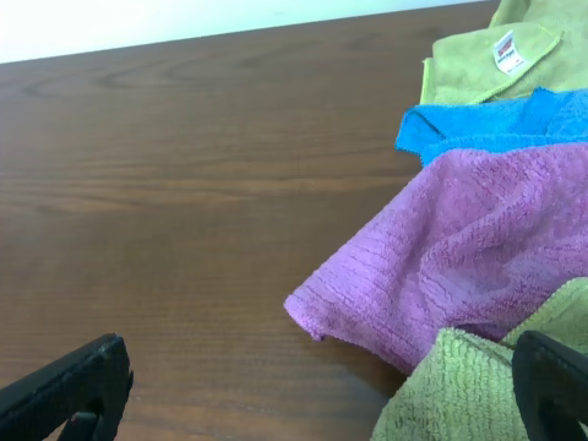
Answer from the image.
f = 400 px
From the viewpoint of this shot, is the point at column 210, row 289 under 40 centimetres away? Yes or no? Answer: Yes.
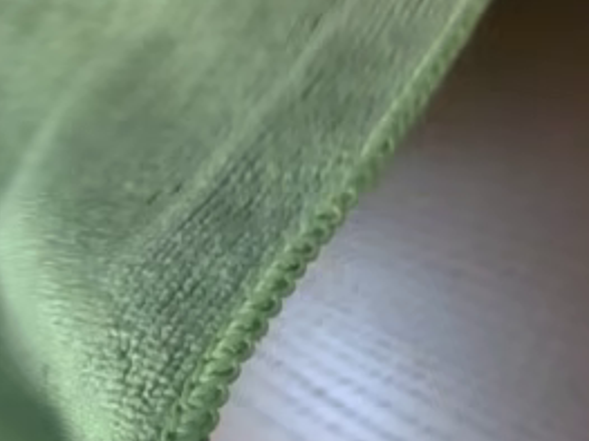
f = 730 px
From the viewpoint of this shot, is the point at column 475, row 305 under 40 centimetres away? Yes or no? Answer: Yes.
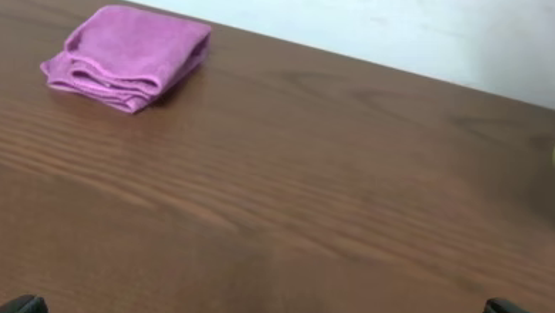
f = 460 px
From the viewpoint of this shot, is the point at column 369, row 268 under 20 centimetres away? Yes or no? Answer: No.
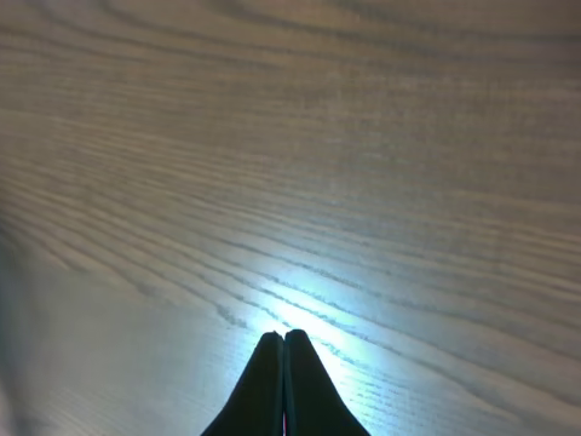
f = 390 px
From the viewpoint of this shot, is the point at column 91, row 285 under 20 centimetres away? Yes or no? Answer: No.
